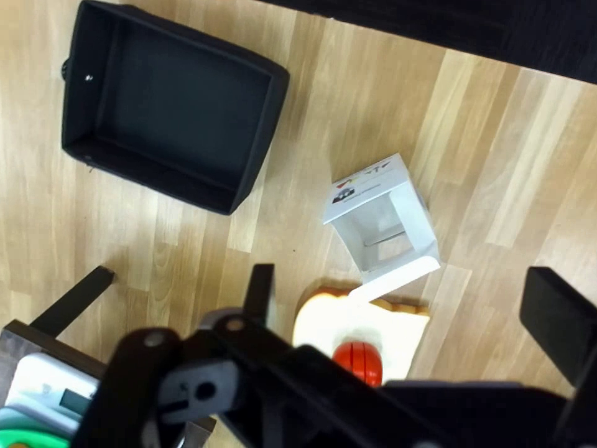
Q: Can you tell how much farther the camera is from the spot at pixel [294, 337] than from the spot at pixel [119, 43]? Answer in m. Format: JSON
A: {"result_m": 0.076}
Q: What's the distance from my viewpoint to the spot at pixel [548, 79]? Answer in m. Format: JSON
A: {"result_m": 0.389}
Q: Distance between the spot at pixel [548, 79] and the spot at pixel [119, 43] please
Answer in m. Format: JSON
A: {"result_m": 0.383}
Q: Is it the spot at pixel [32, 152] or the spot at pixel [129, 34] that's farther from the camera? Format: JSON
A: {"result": "spot at pixel [32, 152]"}
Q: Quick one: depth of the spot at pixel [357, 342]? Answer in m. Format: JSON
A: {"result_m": 0.477}
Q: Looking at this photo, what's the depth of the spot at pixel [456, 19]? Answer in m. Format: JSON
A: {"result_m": 1.022}
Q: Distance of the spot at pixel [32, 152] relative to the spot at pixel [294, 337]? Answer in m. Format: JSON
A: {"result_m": 0.340}
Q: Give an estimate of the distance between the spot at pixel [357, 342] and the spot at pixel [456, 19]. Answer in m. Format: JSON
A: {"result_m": 0.854}
